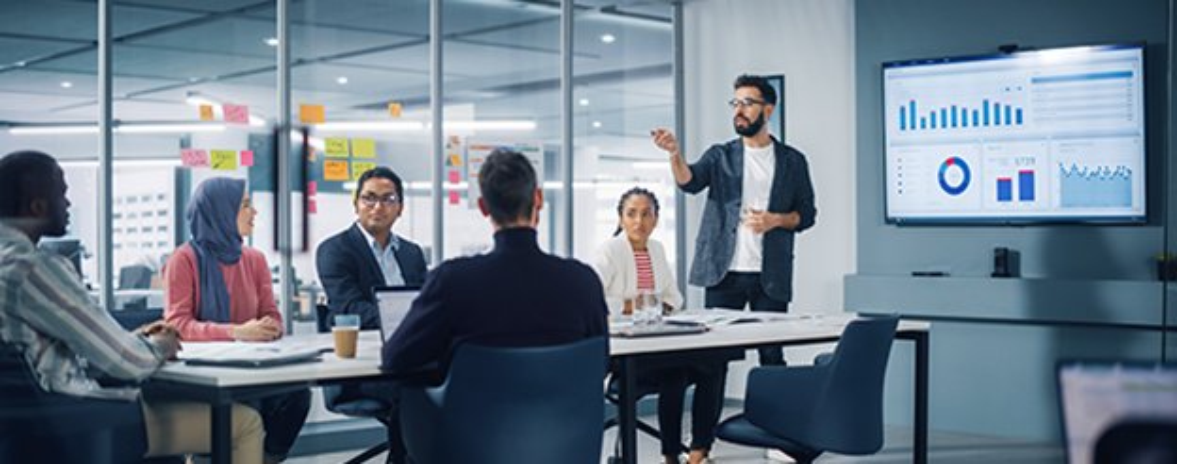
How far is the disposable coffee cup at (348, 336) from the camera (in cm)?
244.1
